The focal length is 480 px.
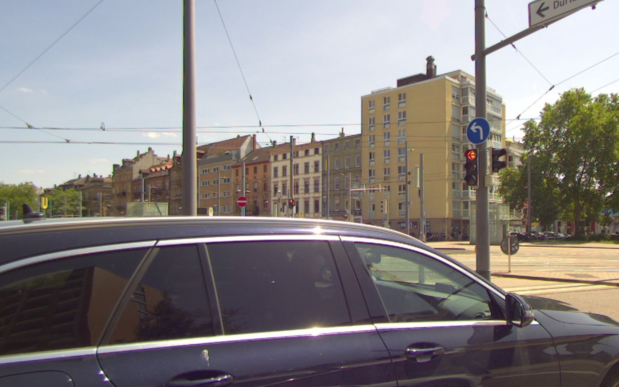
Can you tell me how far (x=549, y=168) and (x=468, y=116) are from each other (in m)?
58.4

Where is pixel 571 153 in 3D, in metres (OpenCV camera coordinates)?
(33.78, -5.01, 60.05)

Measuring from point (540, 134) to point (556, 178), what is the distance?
6.97 meters

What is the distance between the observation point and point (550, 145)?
67.2 m

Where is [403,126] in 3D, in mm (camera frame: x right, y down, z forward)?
(14429, -9721, 72711)

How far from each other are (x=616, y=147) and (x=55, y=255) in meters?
69.7

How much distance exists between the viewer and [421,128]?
70365 millimetres

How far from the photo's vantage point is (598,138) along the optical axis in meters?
58.3

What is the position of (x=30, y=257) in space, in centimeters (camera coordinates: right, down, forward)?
(-95, 21, 168)

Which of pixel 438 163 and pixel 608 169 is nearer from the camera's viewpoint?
pixel 608 169

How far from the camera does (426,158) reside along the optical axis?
69.4 metres

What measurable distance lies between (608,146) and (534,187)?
32.0 feet

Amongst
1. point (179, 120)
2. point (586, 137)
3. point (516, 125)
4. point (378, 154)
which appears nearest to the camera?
point (179, 120)

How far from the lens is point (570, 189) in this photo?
61.4 m

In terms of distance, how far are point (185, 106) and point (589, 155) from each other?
62.7 m

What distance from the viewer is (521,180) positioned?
65.7 meters

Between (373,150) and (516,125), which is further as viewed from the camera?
(373,150)

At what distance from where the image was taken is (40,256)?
5.52 feet

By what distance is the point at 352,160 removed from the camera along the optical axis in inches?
3150

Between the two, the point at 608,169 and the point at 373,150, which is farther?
the point at 373,150

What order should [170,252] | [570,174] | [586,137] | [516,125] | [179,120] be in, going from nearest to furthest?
[170,252] → [179,120] → [586,137] → [570,174] → [516,125]

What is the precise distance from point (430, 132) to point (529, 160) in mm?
14167

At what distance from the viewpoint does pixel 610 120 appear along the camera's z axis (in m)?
57.2
